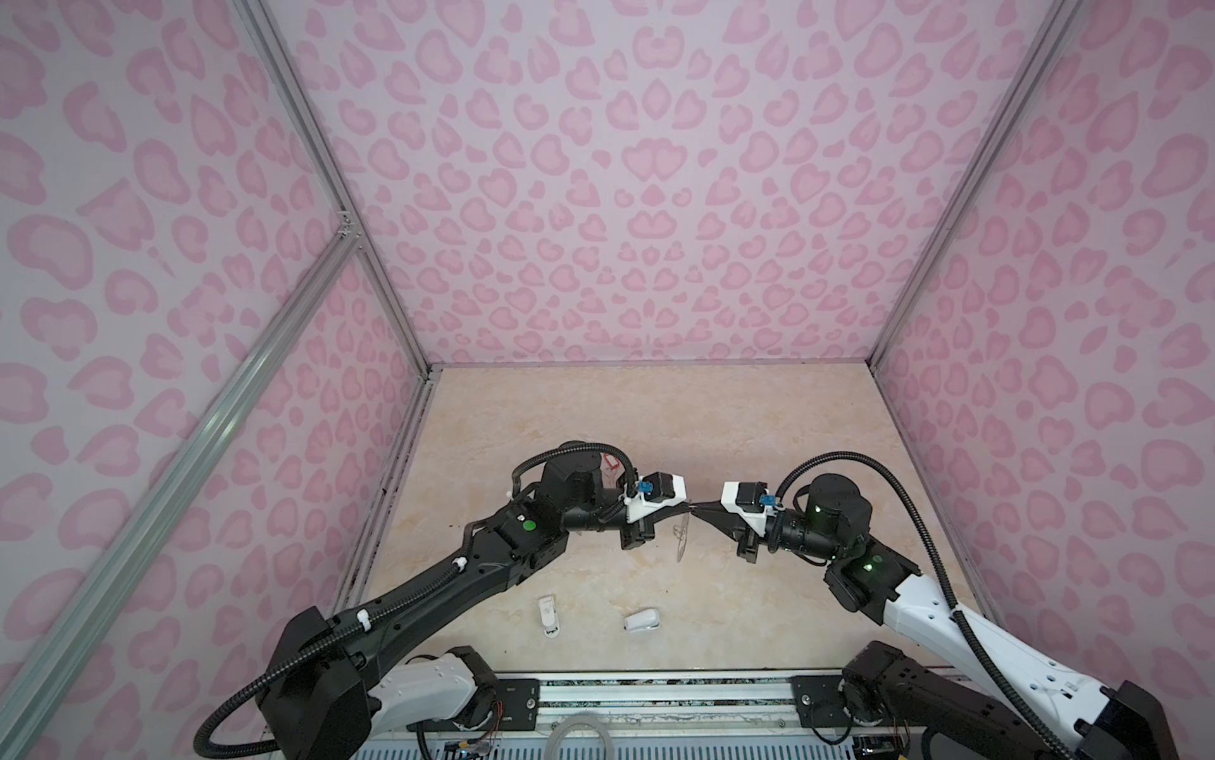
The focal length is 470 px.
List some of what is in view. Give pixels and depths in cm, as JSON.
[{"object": "aluminium base rail", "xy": [512, 714], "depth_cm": 73.9}, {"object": "aluminium frame post", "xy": [287, 73], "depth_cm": 74.0}, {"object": "aluminium corner frame post", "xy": [1062, 11], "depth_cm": 69.2}, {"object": "aluminium diagonal frame bar", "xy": [219, 406], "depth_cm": 63.7}]
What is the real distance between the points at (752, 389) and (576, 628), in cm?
68.6
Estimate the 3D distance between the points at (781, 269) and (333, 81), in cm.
90.1
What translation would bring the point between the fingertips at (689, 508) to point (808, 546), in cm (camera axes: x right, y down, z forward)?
14.7, 3.6, -6.5
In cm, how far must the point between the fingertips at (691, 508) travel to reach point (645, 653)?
29.3
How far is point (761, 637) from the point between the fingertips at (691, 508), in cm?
30.8
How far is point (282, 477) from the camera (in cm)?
78.8
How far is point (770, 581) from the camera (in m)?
0.877
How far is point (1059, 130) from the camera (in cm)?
74.0
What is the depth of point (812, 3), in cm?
71.8
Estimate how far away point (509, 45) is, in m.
0.752
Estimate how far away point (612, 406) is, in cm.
114.4
